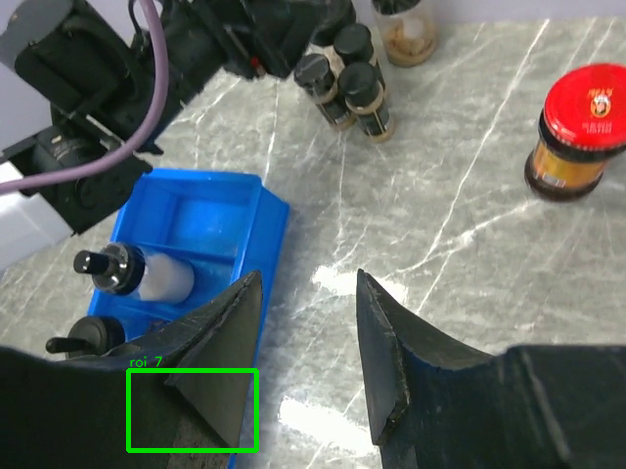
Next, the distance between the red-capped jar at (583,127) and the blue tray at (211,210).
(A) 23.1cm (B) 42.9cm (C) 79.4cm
B
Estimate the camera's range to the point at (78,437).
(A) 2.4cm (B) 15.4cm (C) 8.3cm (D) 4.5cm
D
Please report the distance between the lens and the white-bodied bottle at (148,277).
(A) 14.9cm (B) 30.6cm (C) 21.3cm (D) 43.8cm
D
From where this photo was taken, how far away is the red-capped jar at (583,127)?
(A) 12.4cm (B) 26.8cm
B
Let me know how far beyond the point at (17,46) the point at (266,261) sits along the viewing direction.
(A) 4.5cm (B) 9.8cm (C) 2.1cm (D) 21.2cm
D
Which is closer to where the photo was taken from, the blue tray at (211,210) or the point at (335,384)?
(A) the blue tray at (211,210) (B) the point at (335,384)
B
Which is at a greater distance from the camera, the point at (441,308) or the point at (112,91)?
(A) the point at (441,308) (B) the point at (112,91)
A
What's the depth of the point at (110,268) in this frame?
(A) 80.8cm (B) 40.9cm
B
